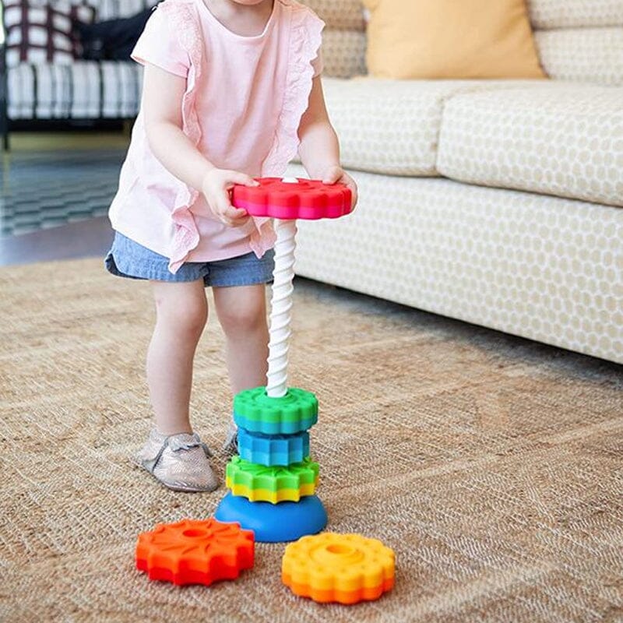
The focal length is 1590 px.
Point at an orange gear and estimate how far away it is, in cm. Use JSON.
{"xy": [195, 552], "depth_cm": 164.9}
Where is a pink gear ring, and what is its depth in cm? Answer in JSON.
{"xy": [293, 199], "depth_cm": 164.4}
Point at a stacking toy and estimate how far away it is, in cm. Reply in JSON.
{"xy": [277, 405], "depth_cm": 173.9}
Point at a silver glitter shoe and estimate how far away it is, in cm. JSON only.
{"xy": [178, 462], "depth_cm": 190.7}
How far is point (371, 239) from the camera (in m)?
2.79
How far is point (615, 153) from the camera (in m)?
2.24
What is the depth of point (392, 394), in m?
2.27
